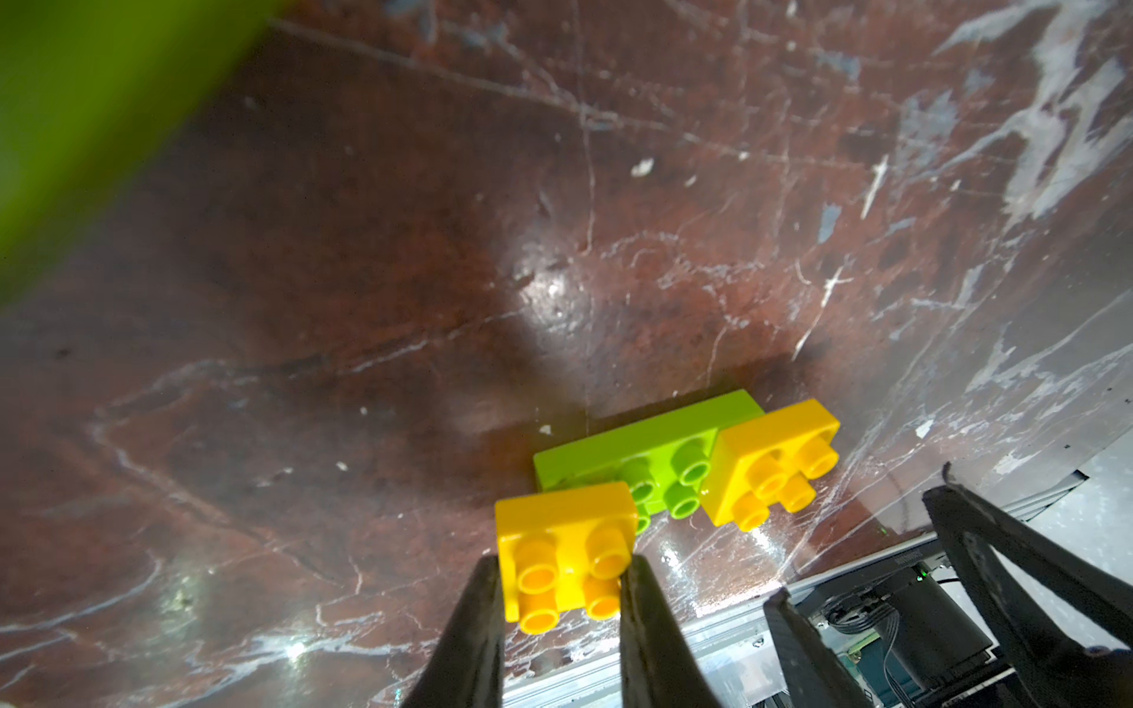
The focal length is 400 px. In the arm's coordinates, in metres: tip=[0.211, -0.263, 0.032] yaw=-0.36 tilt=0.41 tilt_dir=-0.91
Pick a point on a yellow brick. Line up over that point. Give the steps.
Yellow brick: at (566, 545)
Where the gripper would land: (537, 494)
Gap right in the picture ≈ 0.001 m
Gap up in the picture ≈ 0.015 m (measured parallel to the ground, though from here the point appears below the landing spot)
Picture right, in the arm's axes = (cos(yaw), sin(yaw)) = (cos(-0.36), sin(-0.36)) = (0.936, -0.352)
Picture up, in the arm's axes = (-sin(yaw), cos(yaw)) = (0.352, 0.936)
Move = gap right × picture right + gap up × picture up = 0.001 × (0.936, -0.352) + 0.015 × (0.352, 0.936) = (0.006, 0.014) m
Target = tip + move = (0.211, -0.263) + (0.006, 0.014) = (0.217, -0.249) m
Distance to move = √(0.006² + 0.014²) = 0.015 m
Already lined up (within 0.02 m)? 0.015 < 0.02, so yes
